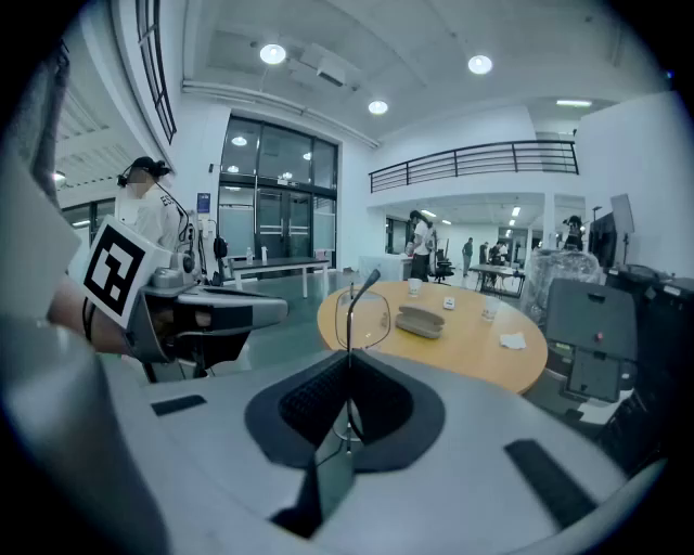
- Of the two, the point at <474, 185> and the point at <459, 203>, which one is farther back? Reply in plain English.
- It would be the point at <459, 203>.
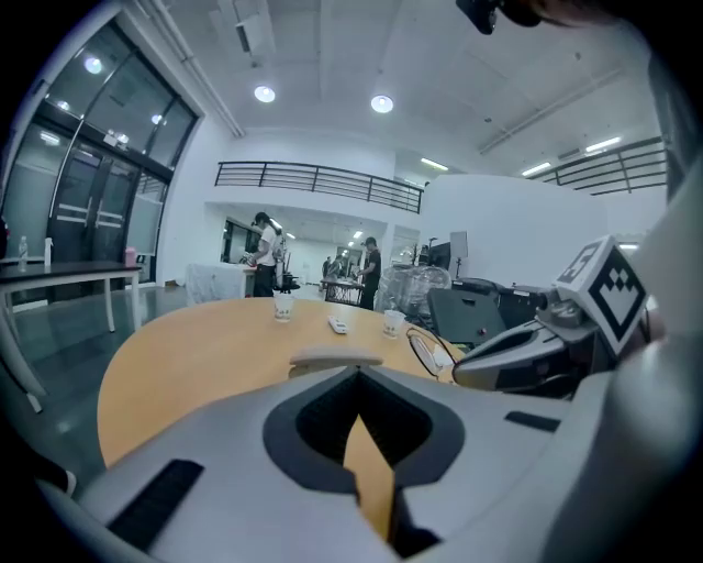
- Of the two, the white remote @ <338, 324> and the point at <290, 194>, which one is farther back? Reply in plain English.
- It would be the point at <290, 194>.
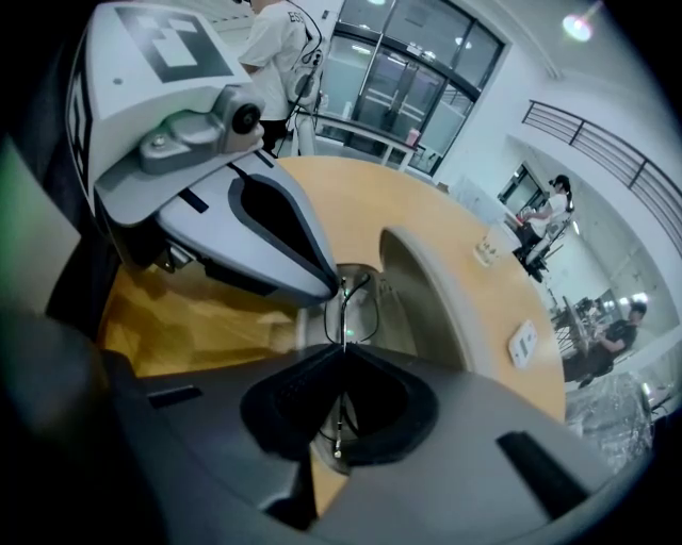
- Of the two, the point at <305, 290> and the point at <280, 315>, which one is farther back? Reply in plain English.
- It would be the point at <280, 315>.
